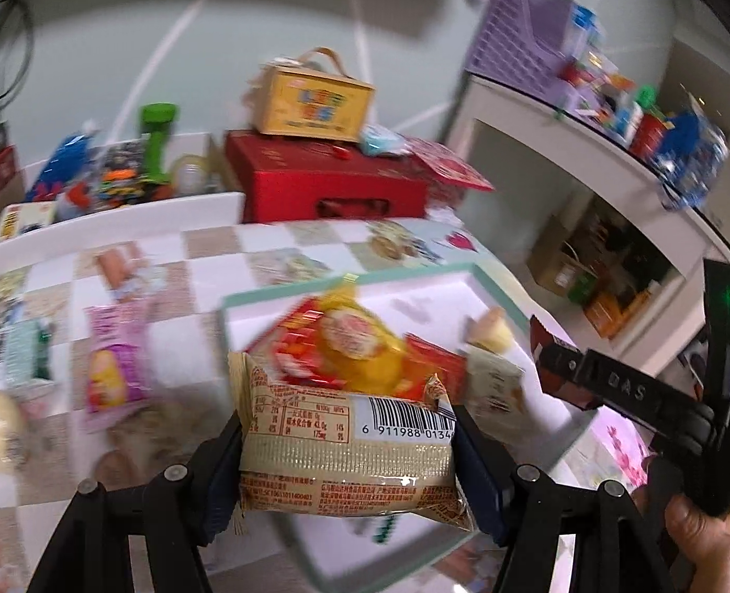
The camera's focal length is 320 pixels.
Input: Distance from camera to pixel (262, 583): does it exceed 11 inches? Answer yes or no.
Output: no
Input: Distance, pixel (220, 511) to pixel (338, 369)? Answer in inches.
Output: roughly 6.0 inches
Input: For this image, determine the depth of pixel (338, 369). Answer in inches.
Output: roughly 8.4 inches
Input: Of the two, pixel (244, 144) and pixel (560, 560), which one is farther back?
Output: pixel (244, 144)
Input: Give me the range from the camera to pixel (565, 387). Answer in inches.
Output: roughly 7.1 inches
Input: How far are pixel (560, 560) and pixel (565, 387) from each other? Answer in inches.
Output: roughly 6.0 inches
